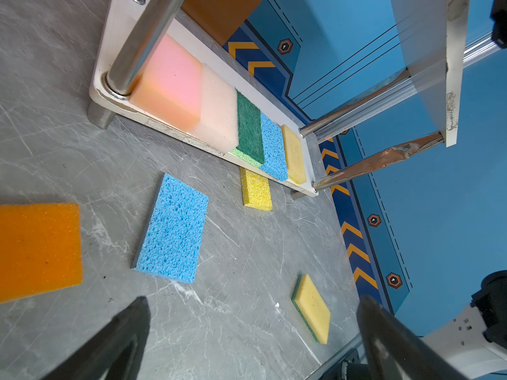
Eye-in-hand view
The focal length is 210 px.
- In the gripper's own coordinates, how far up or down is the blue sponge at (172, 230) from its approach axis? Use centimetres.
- down by 8.4 cm
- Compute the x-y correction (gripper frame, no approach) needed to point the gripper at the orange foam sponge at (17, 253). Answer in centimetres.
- left by 18.4 cm, then down by 3.2 cm
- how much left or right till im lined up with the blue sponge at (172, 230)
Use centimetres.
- left by 10.3 cm
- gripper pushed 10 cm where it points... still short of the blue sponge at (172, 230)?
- yep
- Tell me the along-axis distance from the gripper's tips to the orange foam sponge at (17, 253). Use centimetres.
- 6.8 cm
